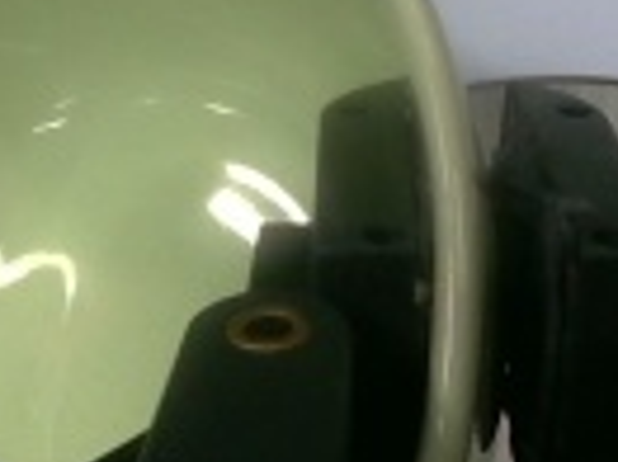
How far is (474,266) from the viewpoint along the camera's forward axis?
0.263ft

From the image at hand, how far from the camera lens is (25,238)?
0.181 metres

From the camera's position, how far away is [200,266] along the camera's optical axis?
0.172 metres

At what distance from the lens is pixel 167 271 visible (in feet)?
0.571

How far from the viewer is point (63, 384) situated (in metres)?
0.175

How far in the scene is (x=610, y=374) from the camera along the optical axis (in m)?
0.075

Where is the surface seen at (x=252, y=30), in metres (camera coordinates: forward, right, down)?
(0.157, -0.009, -0.031)

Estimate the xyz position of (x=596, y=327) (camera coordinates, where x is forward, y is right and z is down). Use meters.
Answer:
(0.075, 0.021, 0.007)

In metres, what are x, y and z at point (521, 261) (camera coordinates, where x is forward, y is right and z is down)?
(0.084, 0.017, 0.002)

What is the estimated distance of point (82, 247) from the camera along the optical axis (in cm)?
17.9

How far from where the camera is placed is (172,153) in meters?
0.174

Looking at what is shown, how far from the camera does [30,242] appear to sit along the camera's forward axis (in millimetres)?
181

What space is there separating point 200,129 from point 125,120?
0.54 inches

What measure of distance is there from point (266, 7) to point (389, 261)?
8.1 centimetres
